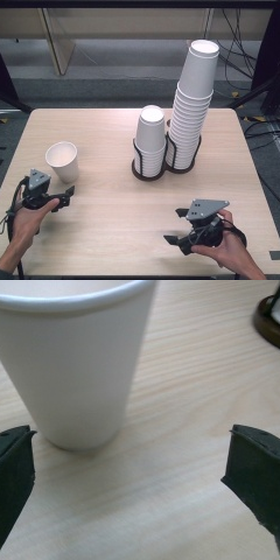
1. Next, the distance between point (84,408) and the single white paper cup near (68,362). Use a full sentence.
The distance separating point (84,408) and the single white paper cup near (68,362) is roughly 34 millimeters.
2. Say which is more distant from the camera: point (231,526) or the single white paper cup near (68,362). Use a full sentence.
Checking point (231,526) against the single white paper cup near (68,362), the farther from the camera turns out to be point (231,526).
3. Which is closest to the camera between point (47,353) and point (84,408)? Use a full sentence.
Between point (47,353) and point (84,408), the one that comes first in depth is point (47,353).
4. If I'm looking through this camera, how far away is point (231,340)? Use a full sentence.
From the viewpoint of this photo, point (231,340) is 253 millimeters away.
5. Distance of point (231,340) relative to point (231,526)? Use a full sentence.
A straight line from point (231,526) to point (231,340) would be 178 millimeters long.
